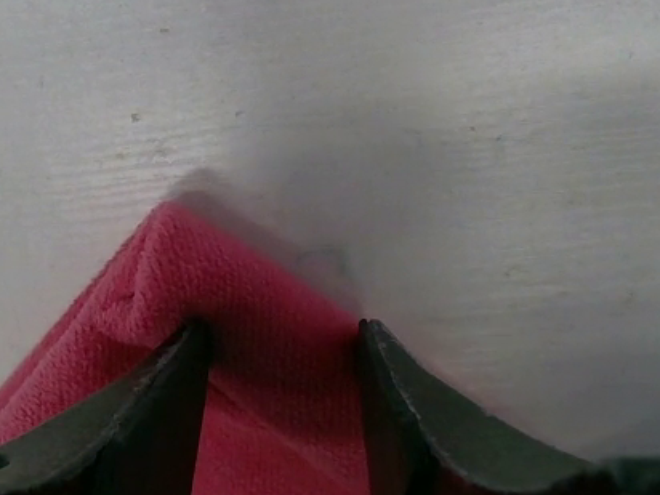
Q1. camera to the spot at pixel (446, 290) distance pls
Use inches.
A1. 6.1 in

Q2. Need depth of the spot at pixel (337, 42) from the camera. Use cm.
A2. 12.8 cm

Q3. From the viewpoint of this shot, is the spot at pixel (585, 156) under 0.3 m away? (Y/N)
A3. Y

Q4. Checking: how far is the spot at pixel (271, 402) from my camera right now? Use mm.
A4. 154 mm

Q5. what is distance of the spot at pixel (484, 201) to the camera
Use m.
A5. 0.142 m

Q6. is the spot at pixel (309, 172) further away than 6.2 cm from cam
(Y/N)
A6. Y

